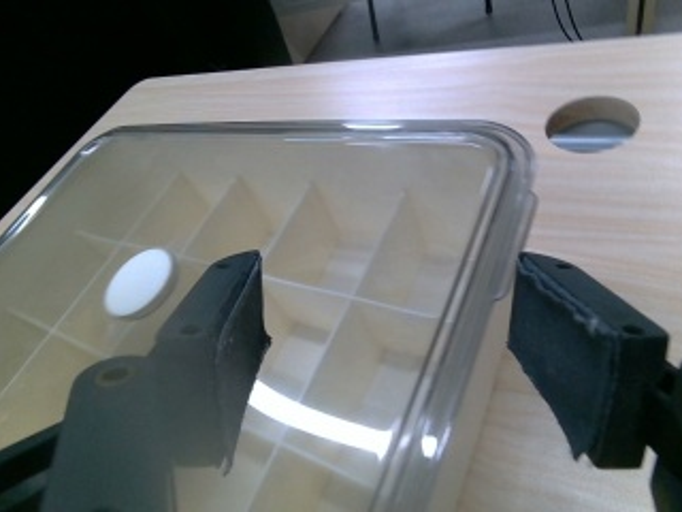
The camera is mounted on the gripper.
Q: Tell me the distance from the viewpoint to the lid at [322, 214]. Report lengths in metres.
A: I'd estimate 0.261 metres.
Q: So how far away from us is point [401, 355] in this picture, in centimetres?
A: Somewhere near 22.3 centimetres.
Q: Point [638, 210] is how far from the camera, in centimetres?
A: It's roughly 22.6 centimetres from the lens.
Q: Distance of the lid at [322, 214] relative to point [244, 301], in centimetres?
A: About 18.0 centimetres.
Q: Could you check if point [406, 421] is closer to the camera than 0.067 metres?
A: no
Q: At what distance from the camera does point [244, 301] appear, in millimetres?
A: 85 millimetres, roughly.
